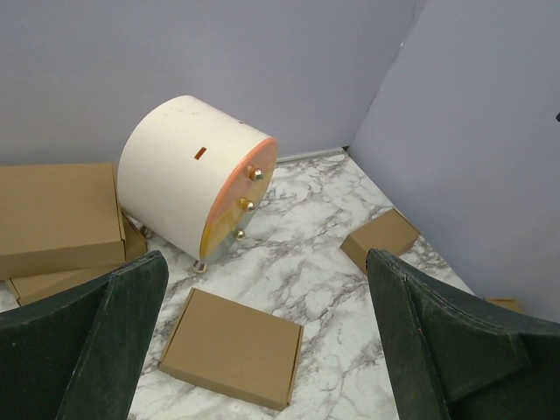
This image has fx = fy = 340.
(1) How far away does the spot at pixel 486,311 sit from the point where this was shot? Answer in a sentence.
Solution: The estimated depth of the spot at pixel 486,311 from the camera is 8.0 centimeters.
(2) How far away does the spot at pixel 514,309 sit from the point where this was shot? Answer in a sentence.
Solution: The estimated depth of the spot at pixel 514,309 from the camera is 74.2 centimeters.
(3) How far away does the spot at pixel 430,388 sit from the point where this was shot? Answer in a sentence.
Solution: The estimated depth of the spot at pixel 430,388 from the camera is 8.9 centimeters.
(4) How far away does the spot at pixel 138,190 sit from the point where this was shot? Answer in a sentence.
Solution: The estimated depth of the spot at pixel 138,190 from the camera is 51.8 centimeters.
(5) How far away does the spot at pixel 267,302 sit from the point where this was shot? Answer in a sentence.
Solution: The estimated depth of the spot at pixel 267,302 from the camera is 63.9 centimeters.
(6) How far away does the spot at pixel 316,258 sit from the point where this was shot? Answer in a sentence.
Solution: The estimated depth of the spot at pixel 316,258 from the camera is 74.3 centimeters.
